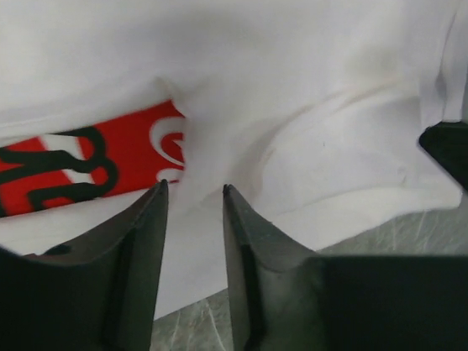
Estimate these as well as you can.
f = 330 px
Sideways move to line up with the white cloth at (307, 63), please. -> The lateral move that lines the hand up with the white cloth at (307, 63) is 3.0 in right.
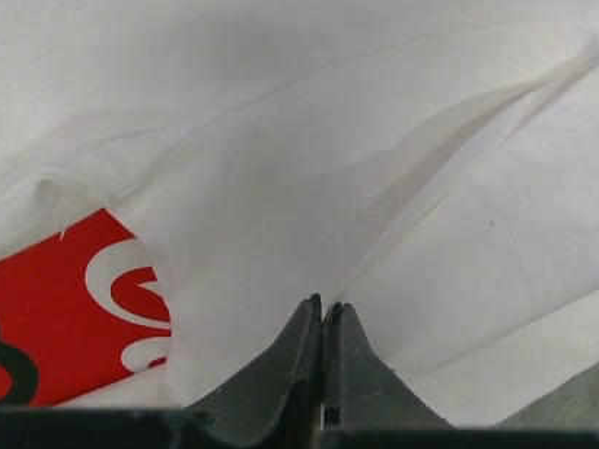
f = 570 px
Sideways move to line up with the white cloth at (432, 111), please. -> The lateral move that lines the hand up with the white cloth at (432, 111) is 1.3 in right.
